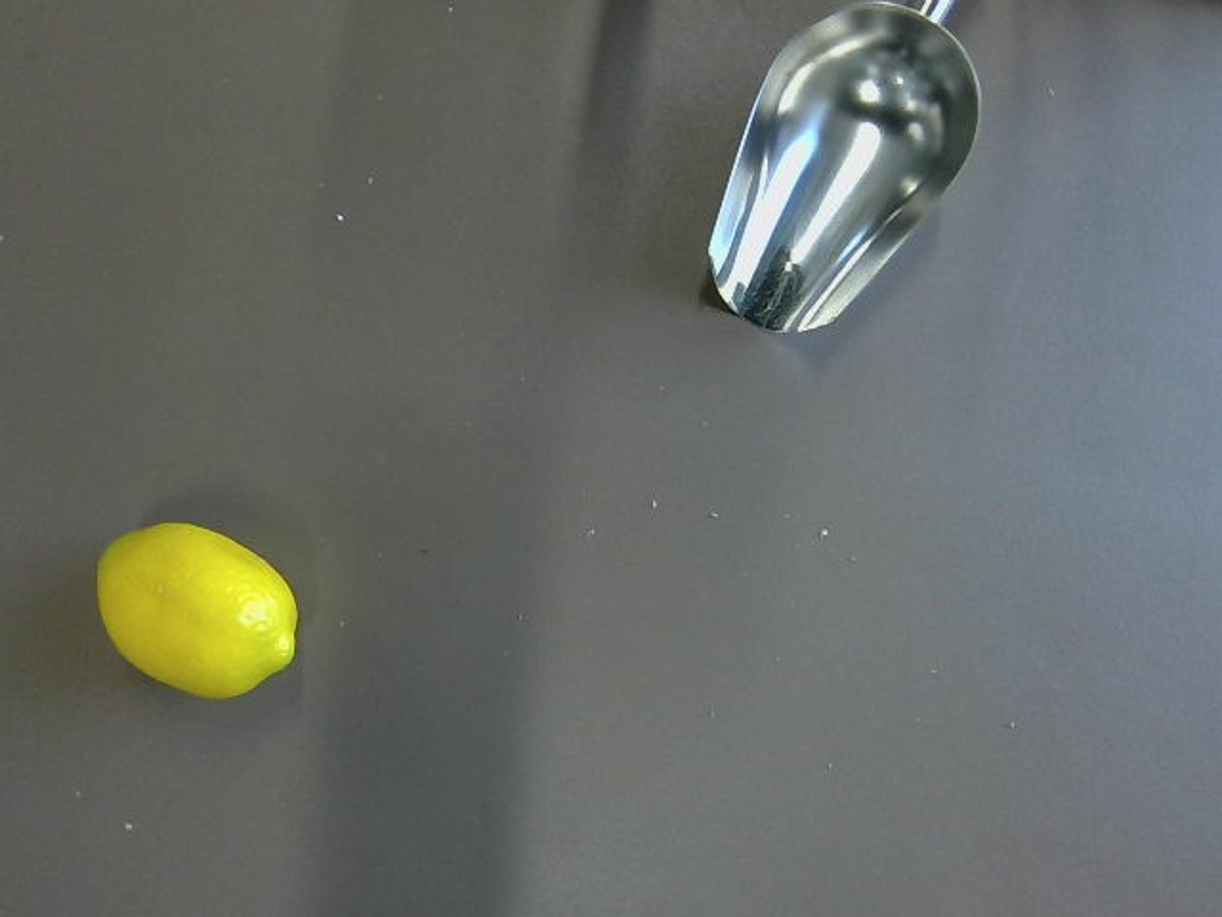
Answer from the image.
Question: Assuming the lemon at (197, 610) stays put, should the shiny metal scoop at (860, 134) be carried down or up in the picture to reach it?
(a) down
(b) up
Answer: (a) down

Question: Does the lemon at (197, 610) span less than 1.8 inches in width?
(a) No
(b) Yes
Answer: (a) No

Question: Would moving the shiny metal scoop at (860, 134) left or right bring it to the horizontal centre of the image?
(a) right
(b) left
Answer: (b) left

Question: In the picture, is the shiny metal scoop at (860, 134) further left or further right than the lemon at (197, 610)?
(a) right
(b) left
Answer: (a) right

